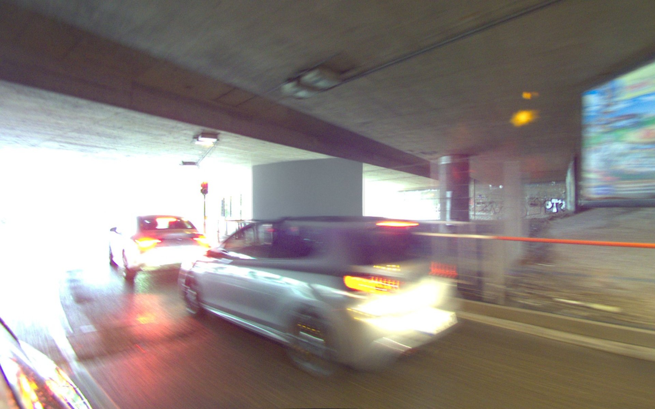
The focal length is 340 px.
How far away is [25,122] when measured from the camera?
11689 millimetres

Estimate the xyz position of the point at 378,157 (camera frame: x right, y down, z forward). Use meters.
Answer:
(4.16, -3.33, 25.33)

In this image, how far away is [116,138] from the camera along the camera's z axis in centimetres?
1441

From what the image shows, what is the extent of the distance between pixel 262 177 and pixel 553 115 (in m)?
20.2

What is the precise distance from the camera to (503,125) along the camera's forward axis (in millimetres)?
12409

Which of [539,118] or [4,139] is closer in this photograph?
[539,118]

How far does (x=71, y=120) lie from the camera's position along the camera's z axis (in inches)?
452

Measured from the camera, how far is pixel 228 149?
17727mm

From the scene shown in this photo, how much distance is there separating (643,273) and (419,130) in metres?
8.77

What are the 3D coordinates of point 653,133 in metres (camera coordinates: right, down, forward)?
(6.41, -1.32, 6.59)

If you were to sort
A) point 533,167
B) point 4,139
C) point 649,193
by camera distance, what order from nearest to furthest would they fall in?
1. point 649,193
2. point 4,139
3. point 533,167

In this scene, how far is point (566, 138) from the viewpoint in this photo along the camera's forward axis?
1505cm

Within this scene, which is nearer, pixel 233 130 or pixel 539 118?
pixel 539 118

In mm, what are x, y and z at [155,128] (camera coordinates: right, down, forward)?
(-6294, -2749, 12842)

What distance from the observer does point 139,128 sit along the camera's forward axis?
12.7 m

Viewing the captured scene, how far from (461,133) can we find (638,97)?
6.84 m

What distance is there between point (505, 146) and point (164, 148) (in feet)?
55.5

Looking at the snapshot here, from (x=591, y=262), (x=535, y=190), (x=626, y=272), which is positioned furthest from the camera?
(x=535, y=190)

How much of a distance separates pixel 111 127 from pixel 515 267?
1375cm

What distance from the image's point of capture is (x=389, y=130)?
1285cm

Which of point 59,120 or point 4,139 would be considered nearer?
point 59,120

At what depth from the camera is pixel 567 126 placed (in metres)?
12.9

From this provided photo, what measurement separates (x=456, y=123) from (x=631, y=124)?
5442 mm
